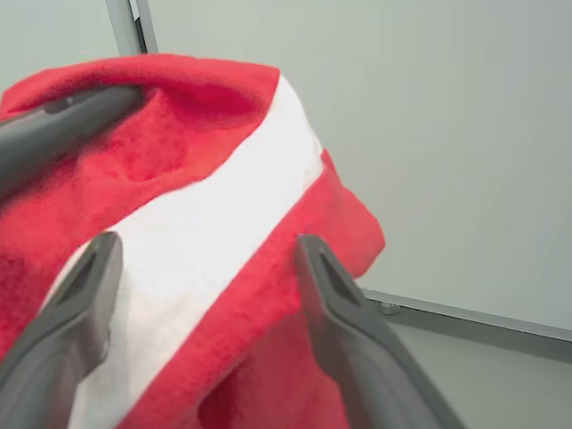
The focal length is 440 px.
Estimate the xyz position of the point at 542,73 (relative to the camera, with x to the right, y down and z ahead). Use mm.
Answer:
(290, -163, 560)

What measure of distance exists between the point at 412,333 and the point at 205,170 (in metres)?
0.751

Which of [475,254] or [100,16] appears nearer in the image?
[100,16]

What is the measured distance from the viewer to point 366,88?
640mm

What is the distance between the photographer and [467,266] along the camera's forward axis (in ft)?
2.327

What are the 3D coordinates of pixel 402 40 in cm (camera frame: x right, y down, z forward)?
(14.7, -22.3, 59.4)

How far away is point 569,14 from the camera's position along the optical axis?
20.61 inches

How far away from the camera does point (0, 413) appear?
0.057 m

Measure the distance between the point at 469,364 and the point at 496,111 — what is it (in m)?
0.391

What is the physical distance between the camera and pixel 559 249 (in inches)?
25.43

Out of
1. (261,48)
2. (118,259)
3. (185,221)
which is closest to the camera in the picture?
(118,259)

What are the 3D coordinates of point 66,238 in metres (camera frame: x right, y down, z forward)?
(-0.062, 0.007, 0.115)

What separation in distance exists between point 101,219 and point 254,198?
0.147 feet

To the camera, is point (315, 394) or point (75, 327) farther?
point (315, 394)

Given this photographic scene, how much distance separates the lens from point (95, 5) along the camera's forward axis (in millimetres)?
580

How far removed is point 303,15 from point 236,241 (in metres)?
0.577

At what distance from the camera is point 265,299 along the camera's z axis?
0.114 metres

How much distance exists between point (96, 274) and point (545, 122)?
61.6 cm

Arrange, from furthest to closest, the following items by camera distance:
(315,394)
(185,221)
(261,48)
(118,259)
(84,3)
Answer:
(261,48) → (84,3) → (315,394) → (185,221) → (118,259)

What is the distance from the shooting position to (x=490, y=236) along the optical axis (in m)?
0.675

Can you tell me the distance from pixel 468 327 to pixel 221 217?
0.785 meters

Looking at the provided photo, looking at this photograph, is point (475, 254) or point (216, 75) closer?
point (216, 75)

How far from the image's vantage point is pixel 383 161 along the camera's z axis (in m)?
0.683
